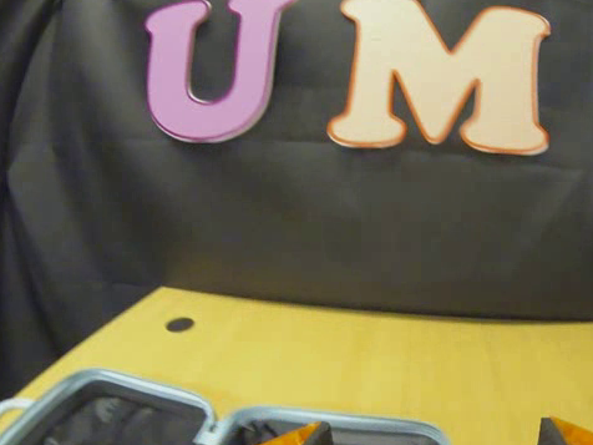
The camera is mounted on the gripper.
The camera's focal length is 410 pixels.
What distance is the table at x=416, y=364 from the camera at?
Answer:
50.6 cm
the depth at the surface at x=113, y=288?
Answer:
83.7 cm
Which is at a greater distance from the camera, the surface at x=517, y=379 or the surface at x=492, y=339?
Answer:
The surface at x=492, y=339
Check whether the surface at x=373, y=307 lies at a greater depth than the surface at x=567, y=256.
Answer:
Yes
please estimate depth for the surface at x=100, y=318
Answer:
85.9 cm
